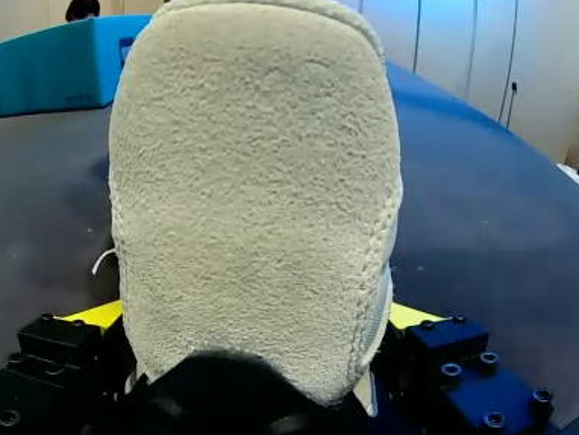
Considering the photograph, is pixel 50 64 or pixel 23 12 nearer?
pixel 50 64

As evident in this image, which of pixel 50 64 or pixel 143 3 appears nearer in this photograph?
pixel 50 64

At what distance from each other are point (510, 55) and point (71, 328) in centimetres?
264.1

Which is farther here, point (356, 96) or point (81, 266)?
point (81, 266)

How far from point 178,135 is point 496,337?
0.164 m

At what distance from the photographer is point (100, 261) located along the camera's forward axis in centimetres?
15.6

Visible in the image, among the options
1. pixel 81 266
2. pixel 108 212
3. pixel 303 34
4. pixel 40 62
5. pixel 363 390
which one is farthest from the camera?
pixel 40 62

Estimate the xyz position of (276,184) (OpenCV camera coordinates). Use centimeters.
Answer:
(-0.2, -0.6, 5.6)

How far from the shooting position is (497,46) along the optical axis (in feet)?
5.609

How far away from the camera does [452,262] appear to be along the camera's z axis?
174 mm

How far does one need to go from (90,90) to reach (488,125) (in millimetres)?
621

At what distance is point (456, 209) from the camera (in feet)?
0.729

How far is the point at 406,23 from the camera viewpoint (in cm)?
174.7

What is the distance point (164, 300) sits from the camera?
61mm

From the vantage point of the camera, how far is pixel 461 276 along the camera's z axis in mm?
165

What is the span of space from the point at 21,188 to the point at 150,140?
256mm

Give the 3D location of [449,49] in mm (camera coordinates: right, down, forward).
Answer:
(1118, -1083, 1754)

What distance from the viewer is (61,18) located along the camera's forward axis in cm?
164.8

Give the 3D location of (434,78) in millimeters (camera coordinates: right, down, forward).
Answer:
(1034, -927, 1917)

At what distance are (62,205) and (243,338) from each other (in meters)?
0.207

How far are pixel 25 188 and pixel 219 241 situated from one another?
0.262 metres

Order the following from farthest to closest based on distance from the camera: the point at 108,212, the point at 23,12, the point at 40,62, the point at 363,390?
1. the point at 23,12
2. the point at 40,62
3. the point at 108,212
4. the point at 363,390

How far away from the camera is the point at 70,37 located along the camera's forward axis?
0.327m
